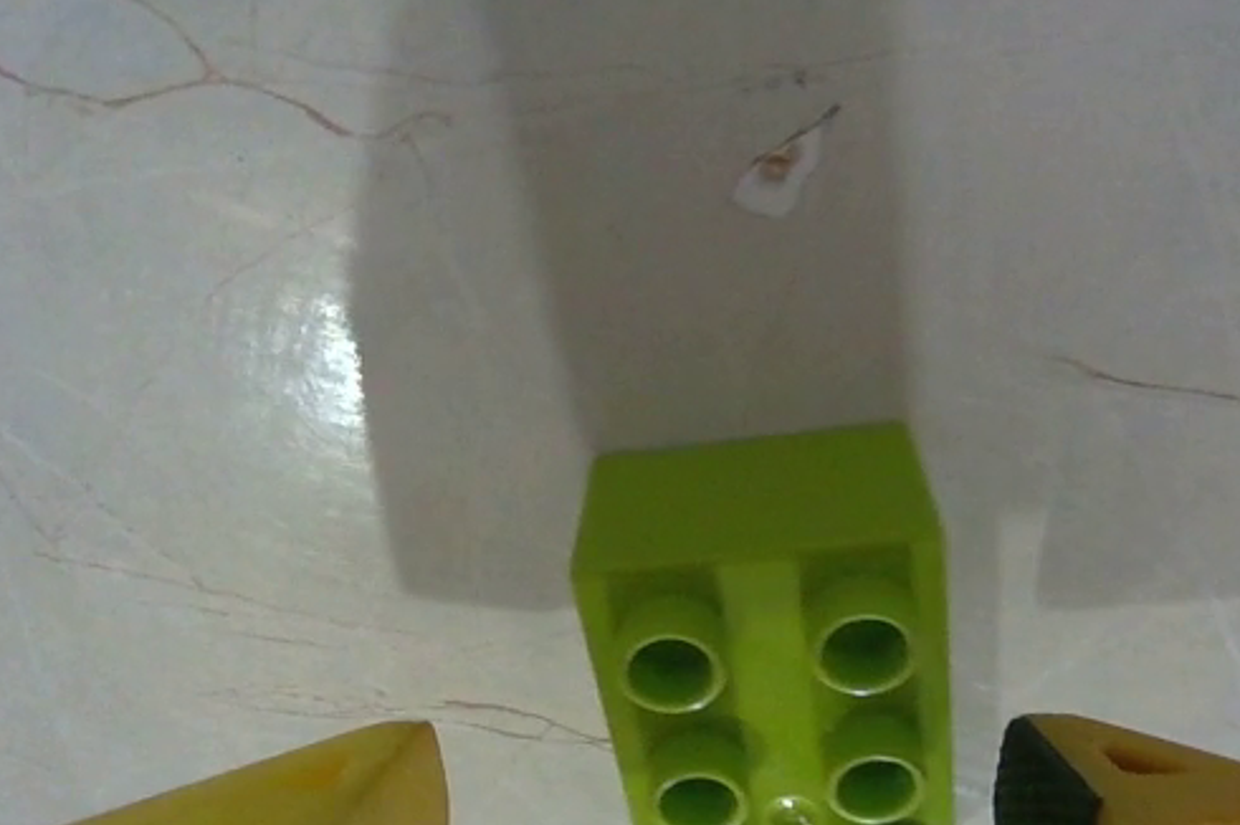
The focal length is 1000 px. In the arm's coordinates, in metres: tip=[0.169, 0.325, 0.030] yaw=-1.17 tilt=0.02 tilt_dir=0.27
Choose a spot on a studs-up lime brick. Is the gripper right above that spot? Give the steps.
Studs-up lime brick: at (755, 578)
Going straight down, the gripper lands at: (722, 773)
Gap right in the picture ≈ 0.003 m
Gap up in the picture ≈ 0.023 m
Picture right, in the arm's axes = (cos(yaw), sin(yaw)) = (cos(-1.17), sin(-1.17)) = (0.390, -0.921)
Picture up, in the arm's axes = (-sin(yaw), cos(yaw)) = (0.921, 0.390)
Move = gap right * picture right + gap up * picture up = 0.003 * (0.390, -0.921) + 0.023 * (0.921, 0.390) = (0.022, 0.006) m
Target = tip + move = (0.169, 0.325) + (0.022, 0.006) = (0.191, 0.331) m
Length of the move = sqrt(0.022^2 + 0.006^2) = 0.023 m
Lined up (within 0.02 m)? 0.023 >= 0.02, so no
